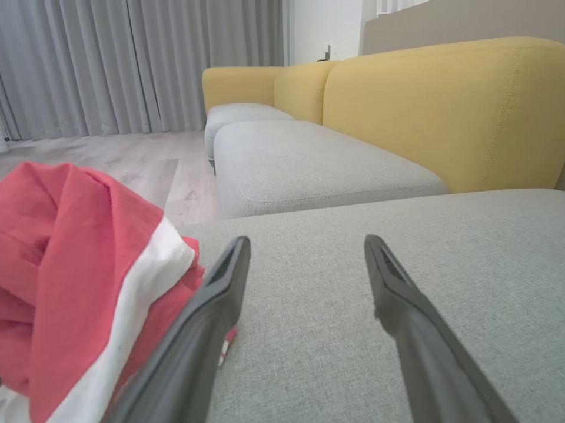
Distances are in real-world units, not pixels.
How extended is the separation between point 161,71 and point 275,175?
3.19 meters

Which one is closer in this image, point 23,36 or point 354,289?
point 354,289

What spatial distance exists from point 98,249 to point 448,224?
390mm

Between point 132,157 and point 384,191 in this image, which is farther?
point 132,157

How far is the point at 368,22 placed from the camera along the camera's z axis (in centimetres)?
165.3

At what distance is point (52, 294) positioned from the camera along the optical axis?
15.9 centimetres

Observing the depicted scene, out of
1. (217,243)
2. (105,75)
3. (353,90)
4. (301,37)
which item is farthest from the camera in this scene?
(105,75)

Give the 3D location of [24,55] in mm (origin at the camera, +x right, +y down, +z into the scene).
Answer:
(-2488, -1510, 2900)

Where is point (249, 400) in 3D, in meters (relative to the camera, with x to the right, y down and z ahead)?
(-0.021, 0.120, 0.177)

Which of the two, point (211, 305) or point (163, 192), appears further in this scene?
point (163, 192)

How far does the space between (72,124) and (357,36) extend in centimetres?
307.2

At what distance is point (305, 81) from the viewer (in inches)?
71.06

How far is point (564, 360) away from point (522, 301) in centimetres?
5.9

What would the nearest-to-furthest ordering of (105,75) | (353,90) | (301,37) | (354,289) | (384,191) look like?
(354,289) < (384,191) < (353,90) < (301,37) < (105,75)

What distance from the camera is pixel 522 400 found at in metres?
0.16

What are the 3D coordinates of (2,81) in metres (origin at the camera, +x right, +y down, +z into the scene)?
(-2.733, -1.274, 2.927)

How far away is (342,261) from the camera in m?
0.30

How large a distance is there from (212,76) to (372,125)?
2134 millimetres

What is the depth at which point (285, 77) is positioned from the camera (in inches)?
89.54

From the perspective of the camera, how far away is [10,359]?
149 mm

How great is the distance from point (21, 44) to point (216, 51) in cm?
182.9

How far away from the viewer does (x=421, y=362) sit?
0.06m

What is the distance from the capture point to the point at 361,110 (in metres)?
1.21
